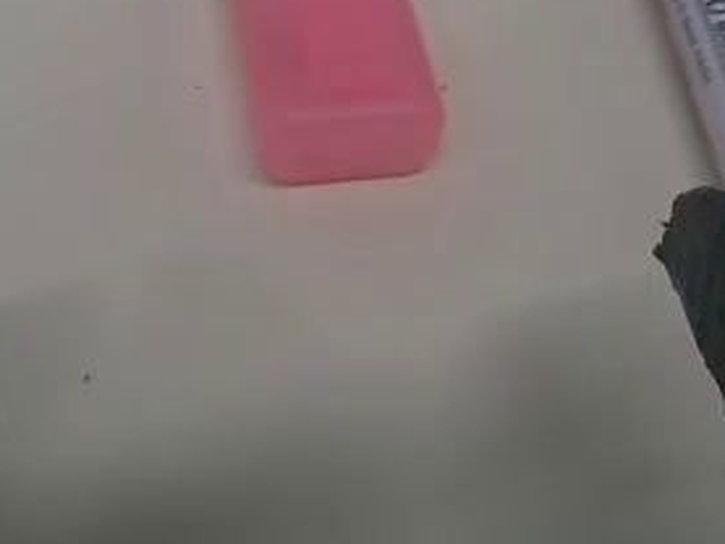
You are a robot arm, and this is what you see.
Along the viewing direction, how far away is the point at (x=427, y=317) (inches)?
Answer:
Its depth is about 5.3 in.
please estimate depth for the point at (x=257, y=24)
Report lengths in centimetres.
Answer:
The depth is 14.2 cm.
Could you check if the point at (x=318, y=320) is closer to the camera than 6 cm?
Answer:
No.
